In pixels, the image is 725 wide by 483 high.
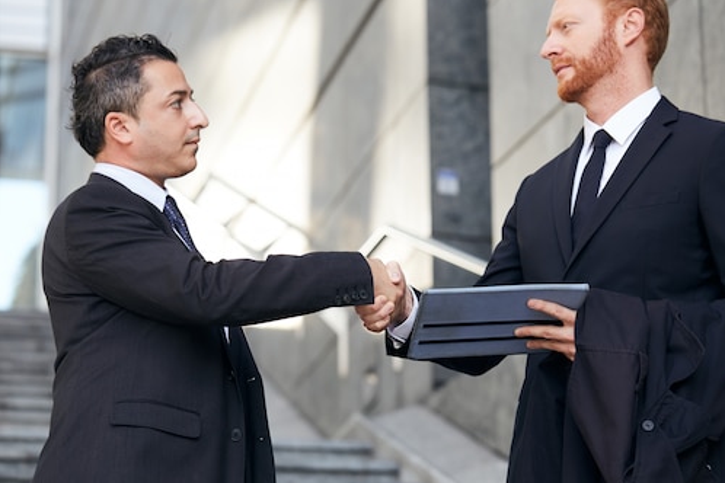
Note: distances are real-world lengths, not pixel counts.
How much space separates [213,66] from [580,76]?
12.1m

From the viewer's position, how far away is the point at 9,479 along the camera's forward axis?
7090 mm

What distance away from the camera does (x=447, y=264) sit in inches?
353

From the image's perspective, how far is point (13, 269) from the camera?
85.7ft

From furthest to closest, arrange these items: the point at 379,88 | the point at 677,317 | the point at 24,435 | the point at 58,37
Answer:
the point at 58,37 > the point at 379,88 > the point at 24,435 > the point at 677,317

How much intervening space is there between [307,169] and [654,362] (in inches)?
348

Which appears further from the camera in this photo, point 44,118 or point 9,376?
point 44,118

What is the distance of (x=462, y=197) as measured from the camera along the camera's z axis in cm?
915

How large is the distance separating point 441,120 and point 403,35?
2.56 feet

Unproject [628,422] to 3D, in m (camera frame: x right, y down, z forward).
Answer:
(0.48, 0.33, 2.86)

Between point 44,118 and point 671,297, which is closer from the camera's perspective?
point 671,297

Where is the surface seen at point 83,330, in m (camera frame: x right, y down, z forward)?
(-0.58, 0.19, 3.29)

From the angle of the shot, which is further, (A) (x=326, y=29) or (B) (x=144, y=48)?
(A) (x=326, y=29)

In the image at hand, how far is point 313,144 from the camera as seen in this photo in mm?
11557

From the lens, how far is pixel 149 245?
3.30 m

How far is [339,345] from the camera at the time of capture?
1067cm

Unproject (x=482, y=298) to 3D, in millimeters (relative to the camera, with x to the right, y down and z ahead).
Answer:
(233, 111, 3069)

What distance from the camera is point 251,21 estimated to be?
13.7 metres

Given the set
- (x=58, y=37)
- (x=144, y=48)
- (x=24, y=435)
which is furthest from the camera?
(x=58, y=37)

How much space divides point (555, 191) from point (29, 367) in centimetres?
836

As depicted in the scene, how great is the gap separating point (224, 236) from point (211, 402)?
28.4 ft

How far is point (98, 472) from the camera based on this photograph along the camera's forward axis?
10.1ft

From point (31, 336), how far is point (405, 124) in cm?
455
